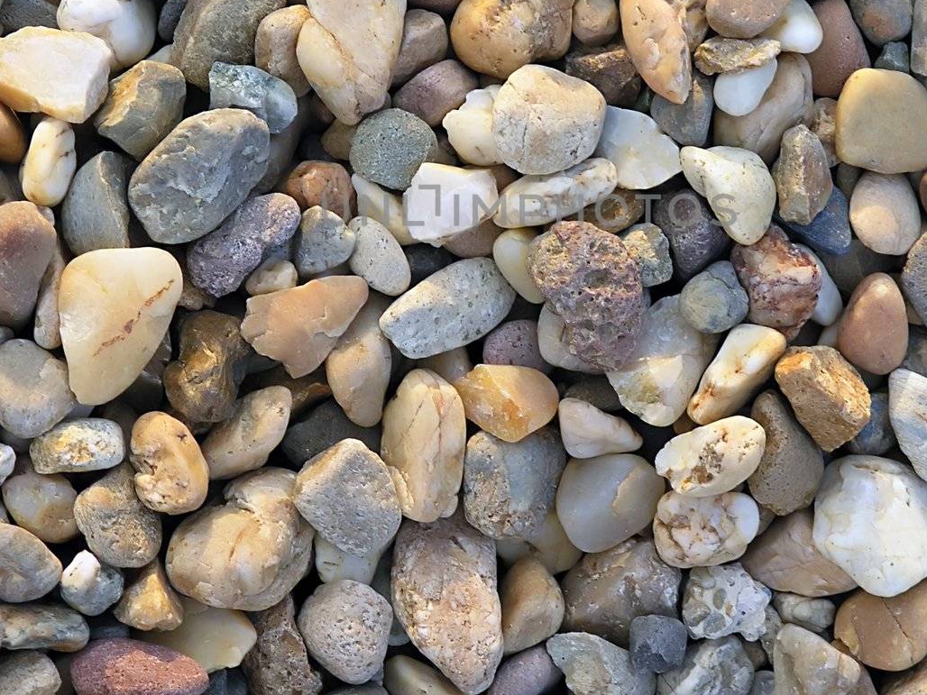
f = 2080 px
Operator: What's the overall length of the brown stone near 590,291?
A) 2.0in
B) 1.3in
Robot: B)
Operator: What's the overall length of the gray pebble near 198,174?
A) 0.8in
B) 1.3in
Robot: B)
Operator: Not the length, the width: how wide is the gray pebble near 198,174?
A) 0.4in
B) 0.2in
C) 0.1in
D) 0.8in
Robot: D)
